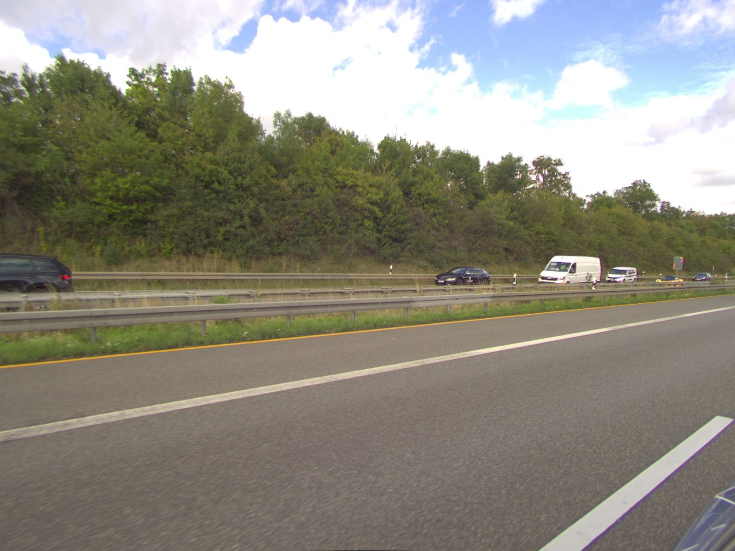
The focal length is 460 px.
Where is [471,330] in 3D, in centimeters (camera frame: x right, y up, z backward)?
(255, -130, -1127)

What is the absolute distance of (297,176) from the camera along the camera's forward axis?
3327cm

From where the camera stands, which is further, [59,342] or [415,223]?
[415,223]

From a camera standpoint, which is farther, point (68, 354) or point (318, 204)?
point (318, 204)

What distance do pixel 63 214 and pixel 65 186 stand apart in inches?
94.2

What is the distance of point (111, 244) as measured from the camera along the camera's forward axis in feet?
73.2

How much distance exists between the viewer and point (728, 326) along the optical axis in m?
12.8

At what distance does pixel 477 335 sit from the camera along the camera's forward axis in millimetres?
10254

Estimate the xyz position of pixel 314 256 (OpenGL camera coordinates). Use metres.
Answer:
(-3.50, 1.22, -30.30)

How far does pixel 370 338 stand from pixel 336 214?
24122 millimetres

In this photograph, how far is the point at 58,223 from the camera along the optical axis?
70.9 ft

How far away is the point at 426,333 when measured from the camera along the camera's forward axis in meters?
10.7

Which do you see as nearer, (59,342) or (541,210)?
(59,342)

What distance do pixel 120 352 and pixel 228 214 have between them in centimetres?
2018

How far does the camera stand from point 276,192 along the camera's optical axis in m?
30.0

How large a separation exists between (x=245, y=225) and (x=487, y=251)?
951 inches

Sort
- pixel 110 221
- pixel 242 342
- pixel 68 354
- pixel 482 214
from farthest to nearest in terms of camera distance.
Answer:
pixel 482 214 > pixel 110 221 > pixel 242 342 > pixel 68 354

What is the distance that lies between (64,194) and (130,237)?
11.9ft

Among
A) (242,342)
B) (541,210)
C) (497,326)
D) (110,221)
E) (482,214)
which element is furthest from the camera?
(541,210)

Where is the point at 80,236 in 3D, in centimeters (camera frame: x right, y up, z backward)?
(-1435, 187, -2265)

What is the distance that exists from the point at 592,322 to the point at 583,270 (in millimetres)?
22661

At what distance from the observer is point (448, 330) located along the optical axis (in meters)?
11.1

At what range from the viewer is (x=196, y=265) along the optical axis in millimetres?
24580
